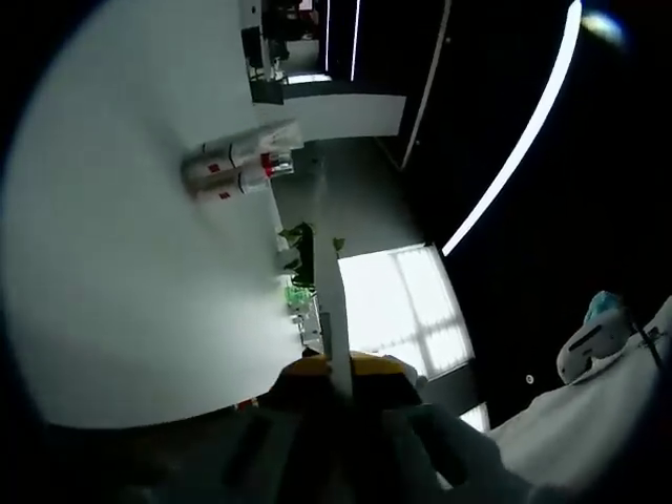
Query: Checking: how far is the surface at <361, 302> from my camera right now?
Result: About 8.5 feet.
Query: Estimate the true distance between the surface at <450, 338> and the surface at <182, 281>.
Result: About 9.5 feet.
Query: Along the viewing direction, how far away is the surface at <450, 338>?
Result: About 7.9 feet.
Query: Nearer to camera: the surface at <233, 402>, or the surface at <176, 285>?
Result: The surface at <176, 285>.
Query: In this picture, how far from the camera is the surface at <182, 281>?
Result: About 0.7 feet.
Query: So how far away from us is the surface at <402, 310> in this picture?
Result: About 8.5 feet.
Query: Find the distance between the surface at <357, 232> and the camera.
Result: About 9.8 feet.
